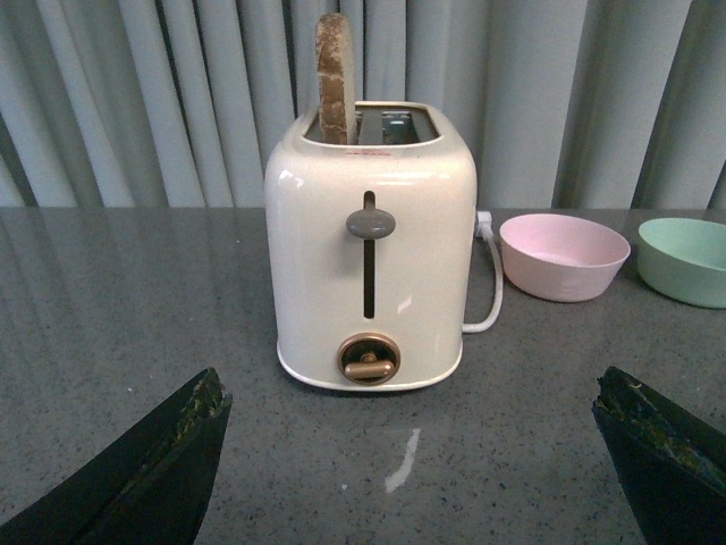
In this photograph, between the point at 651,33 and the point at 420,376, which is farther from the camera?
the point at 651,33

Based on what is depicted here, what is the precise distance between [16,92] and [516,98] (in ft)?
2.042

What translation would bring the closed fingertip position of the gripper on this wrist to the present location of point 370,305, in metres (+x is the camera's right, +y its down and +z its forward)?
(-0.006, -0.003, 0.162)

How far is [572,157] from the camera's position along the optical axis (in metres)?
0.619

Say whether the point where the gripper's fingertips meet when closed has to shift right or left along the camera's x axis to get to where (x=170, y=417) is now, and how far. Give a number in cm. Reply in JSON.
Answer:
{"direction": "left", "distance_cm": 4.4}

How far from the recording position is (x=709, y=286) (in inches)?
15.30

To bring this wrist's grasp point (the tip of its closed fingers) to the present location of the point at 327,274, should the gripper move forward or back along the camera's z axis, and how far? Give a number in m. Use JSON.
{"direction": "forward", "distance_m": 0.155}

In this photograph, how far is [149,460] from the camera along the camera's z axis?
7.0 cm

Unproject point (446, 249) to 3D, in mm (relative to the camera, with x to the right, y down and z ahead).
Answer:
(47, -17, 255)

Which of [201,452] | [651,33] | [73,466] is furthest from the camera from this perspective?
[651,33]

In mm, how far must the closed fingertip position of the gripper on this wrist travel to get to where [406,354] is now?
184

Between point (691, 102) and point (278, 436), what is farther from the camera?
point (691, 102)

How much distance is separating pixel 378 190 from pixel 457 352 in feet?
0.434

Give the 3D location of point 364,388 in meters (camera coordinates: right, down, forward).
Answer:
(0.001, 0.071, 0.292)

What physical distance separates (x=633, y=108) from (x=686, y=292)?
0.265 m

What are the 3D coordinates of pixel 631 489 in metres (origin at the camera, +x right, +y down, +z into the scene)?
(0.052, 0.041, 0.087)

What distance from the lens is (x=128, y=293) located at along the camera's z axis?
0.428 metres

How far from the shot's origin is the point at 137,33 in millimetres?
513

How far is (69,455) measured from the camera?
268 millimetres

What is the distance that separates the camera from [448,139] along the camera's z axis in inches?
10.84

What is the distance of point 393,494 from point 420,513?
0.70 inches

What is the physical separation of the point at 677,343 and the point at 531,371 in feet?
0.444

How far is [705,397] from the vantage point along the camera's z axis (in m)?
0.310

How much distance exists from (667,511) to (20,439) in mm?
338

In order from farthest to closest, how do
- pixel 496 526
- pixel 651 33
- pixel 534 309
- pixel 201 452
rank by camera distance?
1. pixel 651 33
2. pixel 534 309
3. pixel 496 526
4. pixel 201 452

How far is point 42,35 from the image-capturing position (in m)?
0.539

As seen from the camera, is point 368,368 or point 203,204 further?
point 203,204
